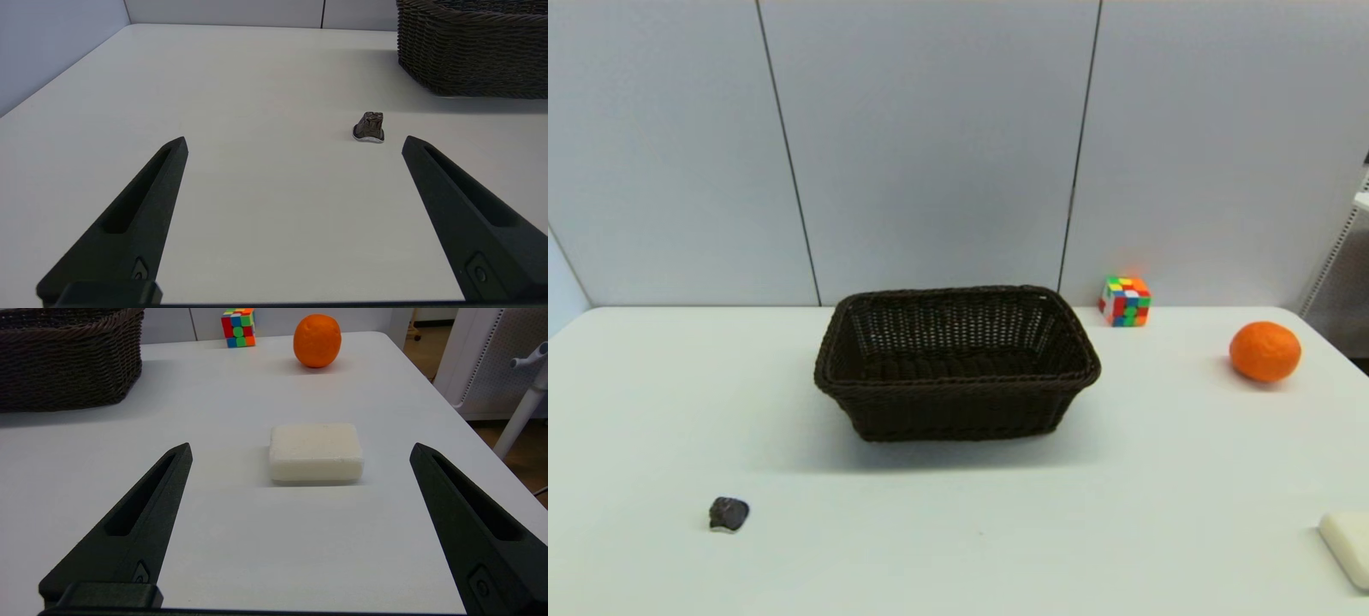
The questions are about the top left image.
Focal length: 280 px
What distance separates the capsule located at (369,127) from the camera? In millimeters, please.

294 mm

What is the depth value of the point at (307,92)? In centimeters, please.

37.5 cm

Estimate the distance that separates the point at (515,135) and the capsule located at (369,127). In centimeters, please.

17.2 cm

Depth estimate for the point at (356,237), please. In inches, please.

8.1 in

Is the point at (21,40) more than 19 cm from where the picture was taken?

Yes

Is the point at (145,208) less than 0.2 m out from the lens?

Yes

